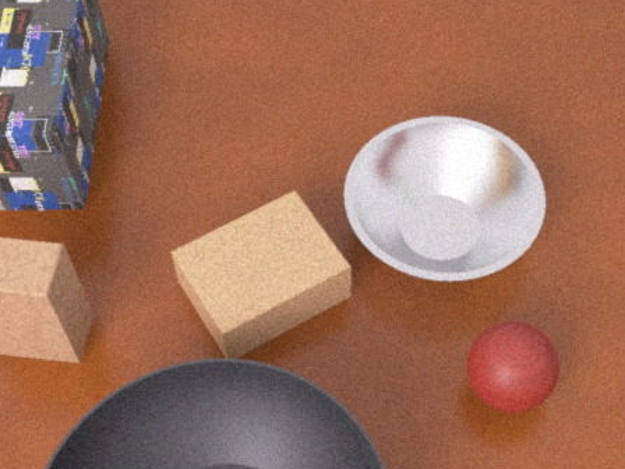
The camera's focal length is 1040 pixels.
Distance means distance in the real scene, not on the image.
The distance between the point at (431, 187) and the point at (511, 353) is 11.8 centimetres.
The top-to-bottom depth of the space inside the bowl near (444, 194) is 2.7 centimetres.
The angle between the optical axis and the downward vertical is 33°.
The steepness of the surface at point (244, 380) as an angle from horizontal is 69°.
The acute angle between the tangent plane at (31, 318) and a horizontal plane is 90°.
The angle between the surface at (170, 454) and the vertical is 46°.
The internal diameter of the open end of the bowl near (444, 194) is 8.6 centimetres.
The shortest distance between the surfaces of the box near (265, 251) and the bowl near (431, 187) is 1.1 centimetres.
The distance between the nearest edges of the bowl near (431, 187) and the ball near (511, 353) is 2.3 centimetres.
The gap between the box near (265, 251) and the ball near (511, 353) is 6.4 centimetres.
